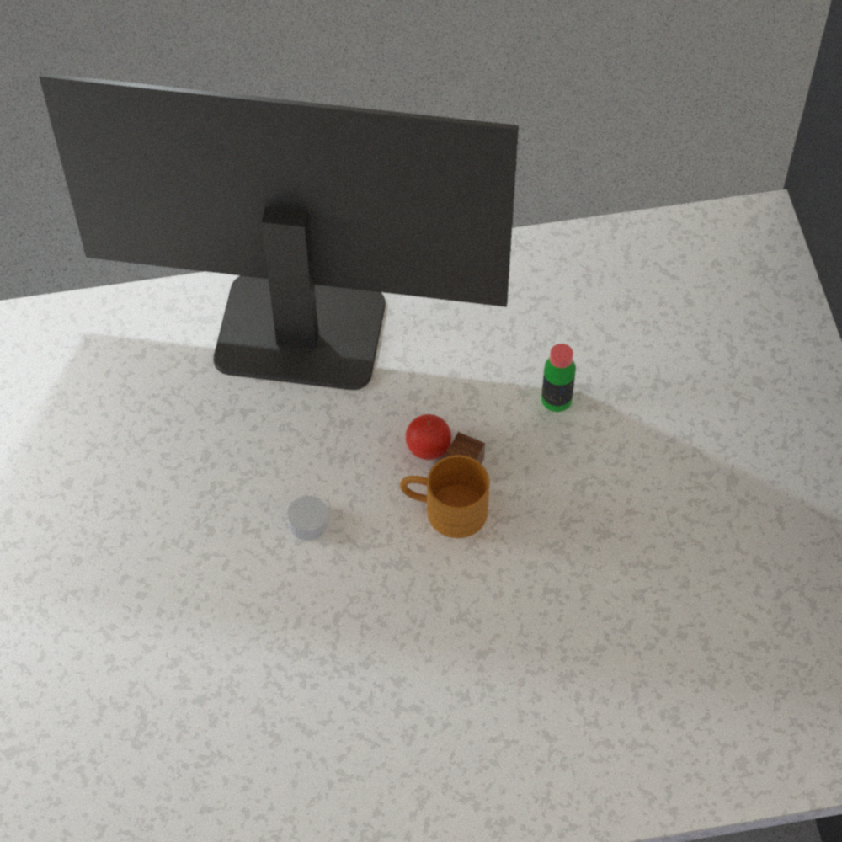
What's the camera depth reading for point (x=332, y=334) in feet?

8.3 ft

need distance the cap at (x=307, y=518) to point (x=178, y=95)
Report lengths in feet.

1.9 ft

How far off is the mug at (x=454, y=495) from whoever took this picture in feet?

7.9 ft

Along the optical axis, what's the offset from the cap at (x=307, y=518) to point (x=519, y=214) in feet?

4.4 ft

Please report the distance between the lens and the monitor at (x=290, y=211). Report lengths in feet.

7.6 ft

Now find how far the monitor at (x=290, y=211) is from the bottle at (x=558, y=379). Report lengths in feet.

1.4 ft

